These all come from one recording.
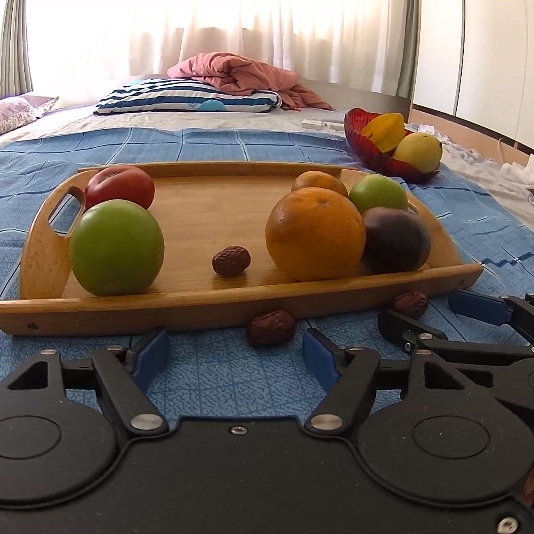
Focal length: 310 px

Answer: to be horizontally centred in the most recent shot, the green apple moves right.
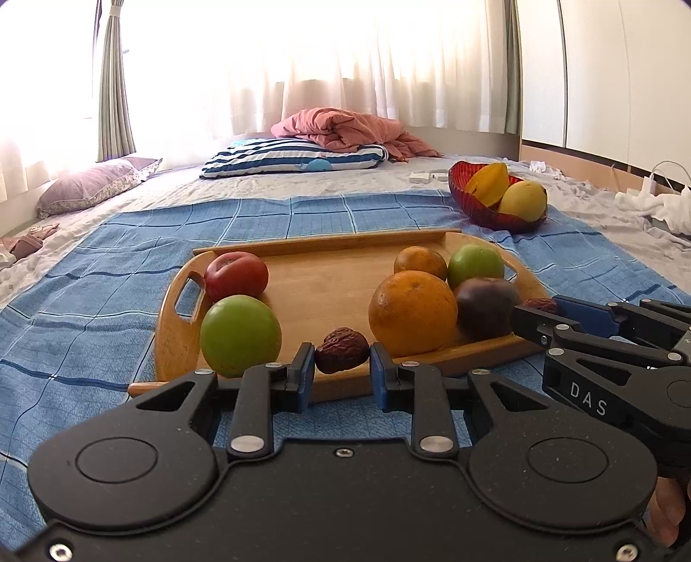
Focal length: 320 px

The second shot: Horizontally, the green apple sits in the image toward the left.
